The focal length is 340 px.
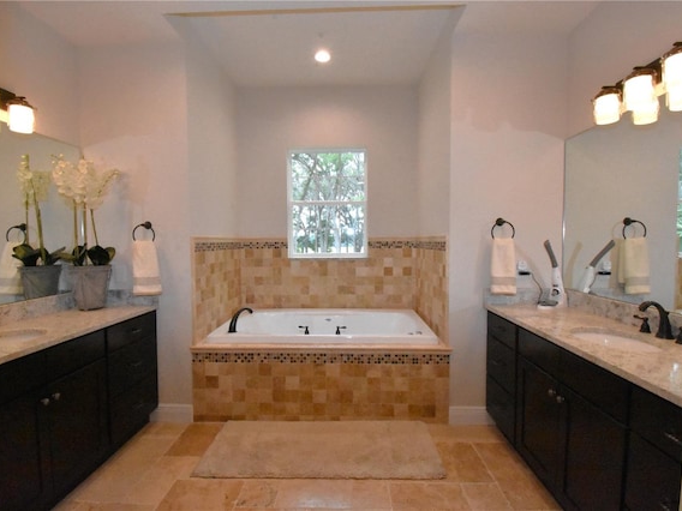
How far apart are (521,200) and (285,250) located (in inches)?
86.3

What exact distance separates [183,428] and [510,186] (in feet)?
9.56

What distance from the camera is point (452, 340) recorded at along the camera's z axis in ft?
8.22

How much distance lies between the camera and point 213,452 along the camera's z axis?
2.12m

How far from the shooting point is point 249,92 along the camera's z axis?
3.48 meters

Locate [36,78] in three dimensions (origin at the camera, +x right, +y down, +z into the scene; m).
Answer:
(-2.01, -1.17, 2.22)

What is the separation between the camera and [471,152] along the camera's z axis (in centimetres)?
246

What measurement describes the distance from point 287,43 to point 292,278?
2.11m

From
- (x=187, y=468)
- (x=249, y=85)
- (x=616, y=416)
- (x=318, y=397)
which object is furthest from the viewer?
(x=249, y=85)

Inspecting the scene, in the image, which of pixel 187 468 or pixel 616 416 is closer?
pixel 616 416

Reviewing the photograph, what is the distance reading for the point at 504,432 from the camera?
2.21 meters

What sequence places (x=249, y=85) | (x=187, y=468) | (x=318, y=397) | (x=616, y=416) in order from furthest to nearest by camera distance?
(x=249, y=85) > (x=318, y=397) > (x=187, y=468) > (x=616, y=416)

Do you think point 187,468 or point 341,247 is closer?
point 187,468

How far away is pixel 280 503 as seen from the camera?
68.9 inches

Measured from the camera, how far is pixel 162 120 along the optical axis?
2460 millimetres

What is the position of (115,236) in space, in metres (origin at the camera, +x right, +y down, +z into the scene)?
(-1.67, -0.14, 2.50)

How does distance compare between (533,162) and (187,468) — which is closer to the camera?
(187,468)

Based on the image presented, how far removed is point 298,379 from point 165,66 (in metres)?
2.46

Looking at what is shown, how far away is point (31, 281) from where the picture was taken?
2.11m

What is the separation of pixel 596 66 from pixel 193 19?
2.73m

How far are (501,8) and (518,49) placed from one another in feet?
1.24

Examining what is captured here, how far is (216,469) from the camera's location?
1.97 m

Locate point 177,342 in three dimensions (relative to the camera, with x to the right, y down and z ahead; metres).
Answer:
(-1.21, 0.64, 2.50)
